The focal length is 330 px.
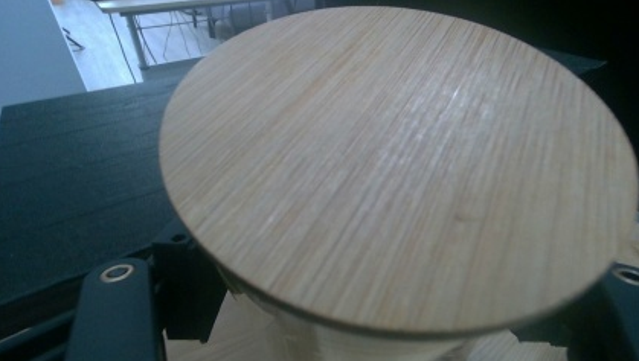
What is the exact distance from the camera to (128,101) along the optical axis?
219 mm

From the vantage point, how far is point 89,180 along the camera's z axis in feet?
0.481

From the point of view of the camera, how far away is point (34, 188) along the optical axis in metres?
0.142

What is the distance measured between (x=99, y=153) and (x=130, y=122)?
0.114 feet

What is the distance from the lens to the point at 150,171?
0.152 meters

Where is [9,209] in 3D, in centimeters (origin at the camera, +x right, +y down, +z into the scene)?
(-12.3, 1.2, 13.2)

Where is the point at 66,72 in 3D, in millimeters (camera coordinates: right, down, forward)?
(-1279, -547, 1666)

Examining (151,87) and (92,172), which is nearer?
(92,172)

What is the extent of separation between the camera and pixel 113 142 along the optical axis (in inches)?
6.88

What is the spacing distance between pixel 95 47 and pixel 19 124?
3142mm

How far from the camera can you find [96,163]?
0.517 feet

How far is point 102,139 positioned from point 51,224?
2.66 inches

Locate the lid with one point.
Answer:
(401,165)

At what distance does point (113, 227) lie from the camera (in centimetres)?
12.2

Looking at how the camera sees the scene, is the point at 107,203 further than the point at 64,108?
No

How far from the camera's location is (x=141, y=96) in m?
0.225

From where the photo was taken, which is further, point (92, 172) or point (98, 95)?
point (98, 95)

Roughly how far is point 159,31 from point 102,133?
2.450m
